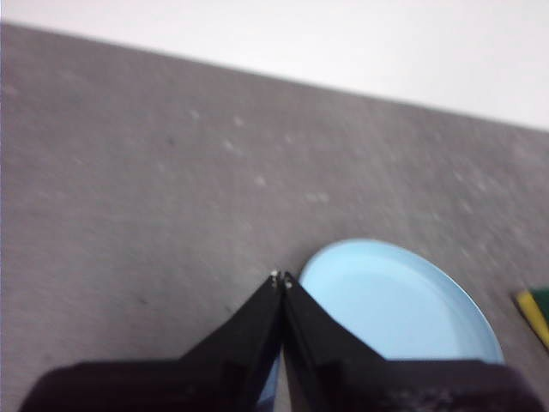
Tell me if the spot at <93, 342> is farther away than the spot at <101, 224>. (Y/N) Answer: N
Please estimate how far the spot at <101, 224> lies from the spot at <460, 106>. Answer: About 0.797 m
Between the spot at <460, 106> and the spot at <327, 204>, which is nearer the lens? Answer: The spot at <327, 204>
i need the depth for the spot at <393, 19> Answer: About 0.727 m
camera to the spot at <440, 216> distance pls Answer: About 0.561 m
